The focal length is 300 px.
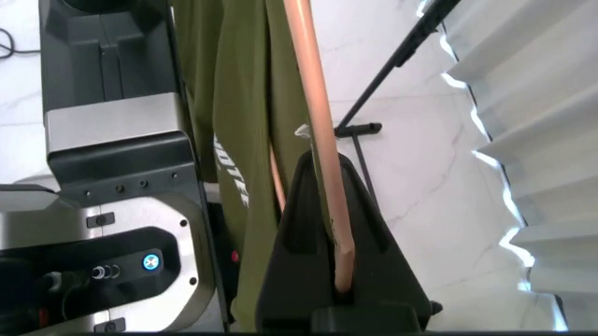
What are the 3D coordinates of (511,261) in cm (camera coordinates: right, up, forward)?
(89.3, -39.3, 124.3)

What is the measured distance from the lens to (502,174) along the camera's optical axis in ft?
4.460

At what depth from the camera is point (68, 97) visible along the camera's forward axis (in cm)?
33.4

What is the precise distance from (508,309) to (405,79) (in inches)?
41.49

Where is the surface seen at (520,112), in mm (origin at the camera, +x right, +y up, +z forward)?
(930, 230, 1242)

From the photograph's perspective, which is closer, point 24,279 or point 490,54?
point 24,279

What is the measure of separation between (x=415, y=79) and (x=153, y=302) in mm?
1443

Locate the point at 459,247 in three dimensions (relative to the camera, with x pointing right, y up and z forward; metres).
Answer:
(0.652, -0.322, 1.206)

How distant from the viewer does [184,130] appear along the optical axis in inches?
13.48

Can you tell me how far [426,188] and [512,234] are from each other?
43.1cm

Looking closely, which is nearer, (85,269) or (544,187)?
(85,269)

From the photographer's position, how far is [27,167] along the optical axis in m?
0.912

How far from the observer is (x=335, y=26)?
1.417 meters

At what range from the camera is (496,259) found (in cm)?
122.9

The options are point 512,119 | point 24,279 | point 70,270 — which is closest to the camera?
point 24,279

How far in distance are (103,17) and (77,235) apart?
0.255 m

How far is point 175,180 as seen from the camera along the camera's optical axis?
1.137ft

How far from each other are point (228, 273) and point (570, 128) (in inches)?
49.67

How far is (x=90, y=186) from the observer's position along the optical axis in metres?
0.334

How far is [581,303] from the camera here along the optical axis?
113.0cm

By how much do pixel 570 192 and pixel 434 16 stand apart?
0.943m

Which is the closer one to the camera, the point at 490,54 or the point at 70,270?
the point at 70,270

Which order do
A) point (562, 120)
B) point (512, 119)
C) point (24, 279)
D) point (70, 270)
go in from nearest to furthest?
1. point (24, 279)
2. point (70, 270)
3. point (562, 120)
4. point (512, 119)
